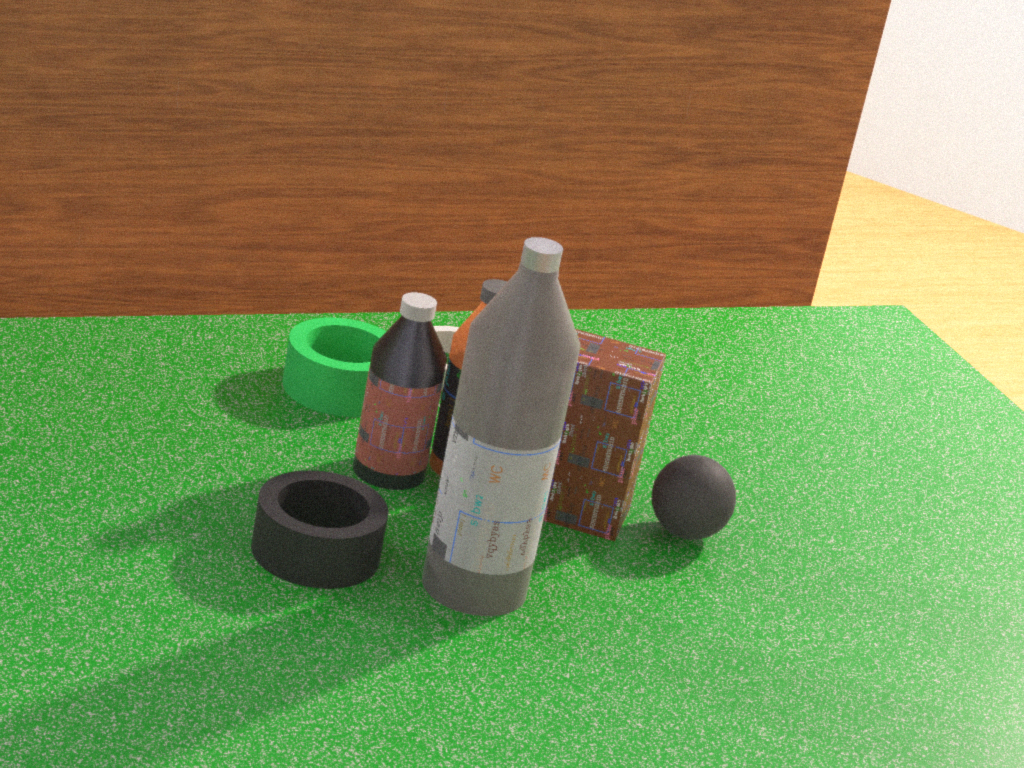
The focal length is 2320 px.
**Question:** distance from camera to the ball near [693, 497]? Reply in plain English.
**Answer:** Estimated at 201 cm.

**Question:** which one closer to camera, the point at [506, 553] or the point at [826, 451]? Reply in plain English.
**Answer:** That's the point at [506, 553].

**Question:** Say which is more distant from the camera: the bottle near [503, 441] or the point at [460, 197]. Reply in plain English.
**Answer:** Looks like the point at [460, 197].

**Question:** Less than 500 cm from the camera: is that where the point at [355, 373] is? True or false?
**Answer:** True.

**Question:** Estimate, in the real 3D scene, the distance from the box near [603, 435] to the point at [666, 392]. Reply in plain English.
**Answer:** That's roughly 33 cm.

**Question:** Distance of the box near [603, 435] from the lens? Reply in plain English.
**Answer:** Around 199 cm.

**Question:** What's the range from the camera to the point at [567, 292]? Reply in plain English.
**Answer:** Depth: 267 cm.

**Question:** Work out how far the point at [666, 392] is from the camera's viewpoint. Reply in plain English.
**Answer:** It's roughly 231 cm from the lens.

